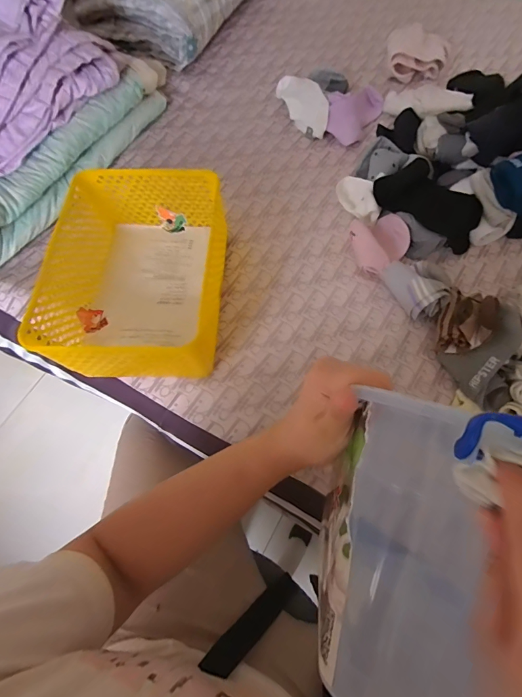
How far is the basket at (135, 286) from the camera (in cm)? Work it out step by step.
Endpoints: (36, 277), (224, 275)
True size: about 26.5 cm
Size in pixels = sqrt((224 - 36)^2 + (277 - 275)^2) = 188 px
Focal length: about 370 px
Distance = focal length * true size / size in pixels = 370 * 26.5 / 188 = 52.2 cm
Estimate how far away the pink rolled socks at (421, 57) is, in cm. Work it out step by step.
Endpoints: (386, 53), (448, 53)
True size: about 12.1 cm
Size in pixels = 448 - 386 = 62 px
Distance = focal length * true size / size in pixels = 370 * 12.1 / 62 = 72.2 cm
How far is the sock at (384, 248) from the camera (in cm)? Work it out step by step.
Endpoints: (379, 218), (379, 274)
True size: about 8.7 cm
Size in pixels = 274 - 218 = 56 px
Distance = focal length * true size / size in pixels = 370 * 8.7 / 56 = 57.5 cm
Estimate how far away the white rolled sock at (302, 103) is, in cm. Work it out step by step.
Endpoints: (284, 76), (322, 137)
True size: about 13.4 cm
Size in pixels = sqrt((322 - 284)^2 + (137 - 76)^2) = 72 px
Distance = focal length * true size / size in pixels = 370 * 13.4 / 72 = 68.9 cm
